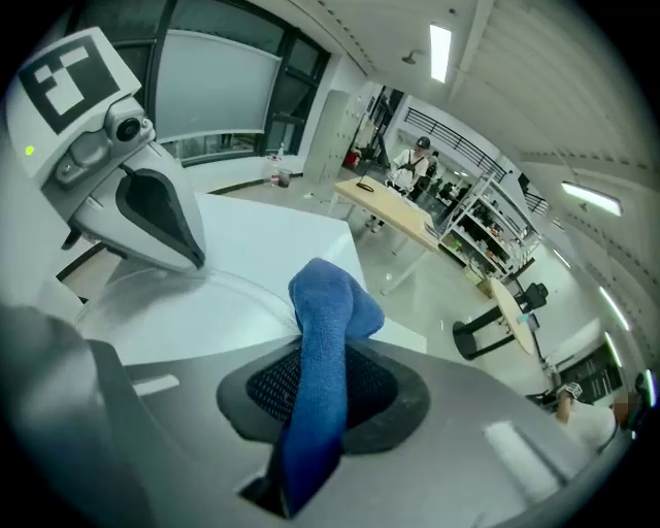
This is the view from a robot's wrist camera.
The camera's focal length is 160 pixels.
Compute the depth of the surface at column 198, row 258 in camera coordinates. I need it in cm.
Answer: 10.2cm or so.
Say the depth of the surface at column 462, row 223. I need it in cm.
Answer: The depth is 281.8cm.
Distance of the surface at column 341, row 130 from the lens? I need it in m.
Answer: Depth: 2.355m.
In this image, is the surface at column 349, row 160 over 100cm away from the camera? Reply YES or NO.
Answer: YES
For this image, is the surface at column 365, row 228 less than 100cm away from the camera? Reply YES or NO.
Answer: NO
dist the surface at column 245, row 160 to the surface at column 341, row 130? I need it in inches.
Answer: Estimated: 69.9in.
